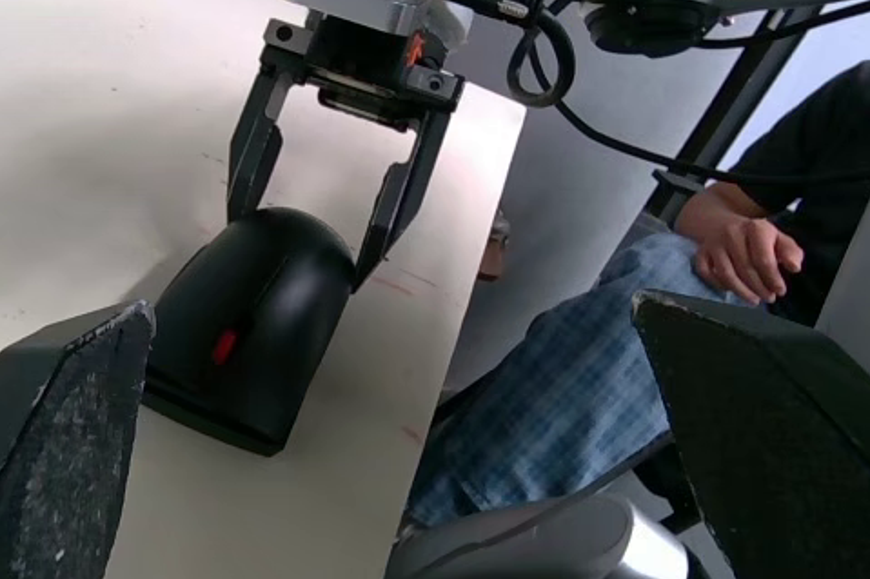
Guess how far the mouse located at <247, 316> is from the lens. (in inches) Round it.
roughly 9 inches

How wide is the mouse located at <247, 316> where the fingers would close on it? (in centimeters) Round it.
roughly 6 centimeters

